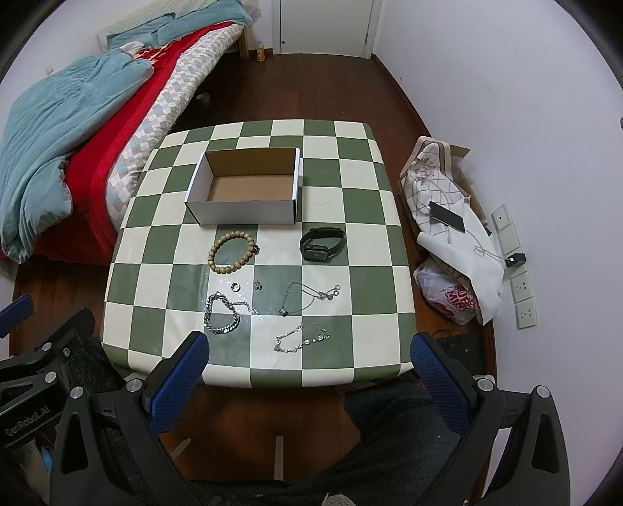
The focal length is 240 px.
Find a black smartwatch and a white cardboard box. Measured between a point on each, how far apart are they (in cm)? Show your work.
Black smartwatch: pixel (312, 252), depth ≈ 36.6 cm
White cardboard box: pixel (252, 185), depth ≈ 43.8 cm
Difference across the image ≈ 17.7 cm
Depth difference = 43.8 − 36.6 = 7.2 cm
Straight-line distance = √(difference across the image² + depth difference²) = √(17.7² + 7.2²) = 19.1 cm
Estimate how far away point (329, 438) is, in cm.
64.5
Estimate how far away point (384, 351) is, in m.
0.340
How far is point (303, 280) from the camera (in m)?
0.375
